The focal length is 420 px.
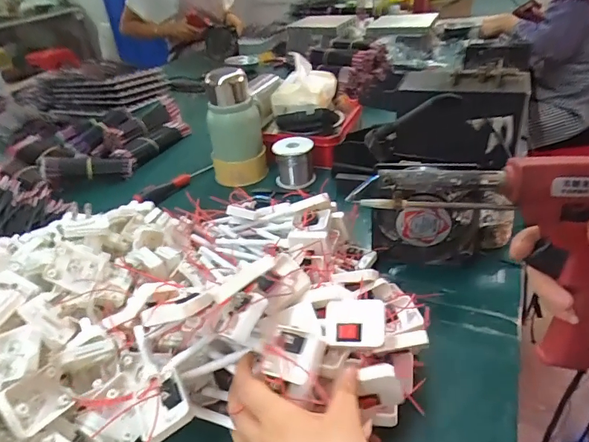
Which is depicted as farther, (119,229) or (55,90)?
(55,90)

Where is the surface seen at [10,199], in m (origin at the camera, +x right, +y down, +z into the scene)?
(-0.445, -0.034, 0.653)

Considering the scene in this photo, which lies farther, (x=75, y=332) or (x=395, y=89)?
(x=395, y=89)

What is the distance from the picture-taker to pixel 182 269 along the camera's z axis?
1.608ft

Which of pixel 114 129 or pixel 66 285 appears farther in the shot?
pixel 114 129

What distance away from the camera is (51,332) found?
35.7cm

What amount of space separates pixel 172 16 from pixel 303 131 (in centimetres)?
114.9

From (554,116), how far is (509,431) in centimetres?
118.0

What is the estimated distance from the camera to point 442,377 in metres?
0.385

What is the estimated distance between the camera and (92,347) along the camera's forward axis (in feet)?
1.167

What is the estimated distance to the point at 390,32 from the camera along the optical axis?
1373mm

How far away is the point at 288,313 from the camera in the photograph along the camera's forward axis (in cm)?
35.3

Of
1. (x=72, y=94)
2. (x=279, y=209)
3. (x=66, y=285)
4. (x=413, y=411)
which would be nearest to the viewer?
(x=413, y=411)

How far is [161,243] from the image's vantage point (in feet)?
1.709

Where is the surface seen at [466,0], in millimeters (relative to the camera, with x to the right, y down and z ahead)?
(828, -1060, 2002)

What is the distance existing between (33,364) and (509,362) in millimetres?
409

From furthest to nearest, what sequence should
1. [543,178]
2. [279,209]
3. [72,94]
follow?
[72,94], [279,209], [543,178]

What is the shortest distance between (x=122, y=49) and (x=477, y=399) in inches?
89.14

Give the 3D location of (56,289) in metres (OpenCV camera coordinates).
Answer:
(-0.227, 0.065, 0.398)

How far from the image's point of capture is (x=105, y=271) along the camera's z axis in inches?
18.53

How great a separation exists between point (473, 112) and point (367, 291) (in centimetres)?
36.8

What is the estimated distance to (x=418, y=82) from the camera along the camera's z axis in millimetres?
653

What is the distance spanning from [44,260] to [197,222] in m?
0.211
